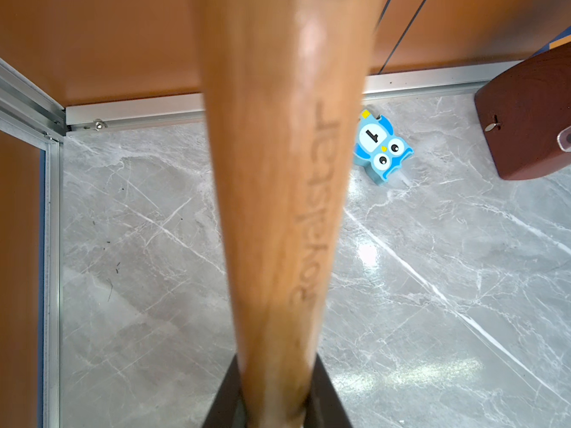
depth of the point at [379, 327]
11.8 inches

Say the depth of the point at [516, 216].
12.8 inches

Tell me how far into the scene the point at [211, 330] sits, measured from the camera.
11.5 inches

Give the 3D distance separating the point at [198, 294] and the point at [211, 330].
1.4 inches

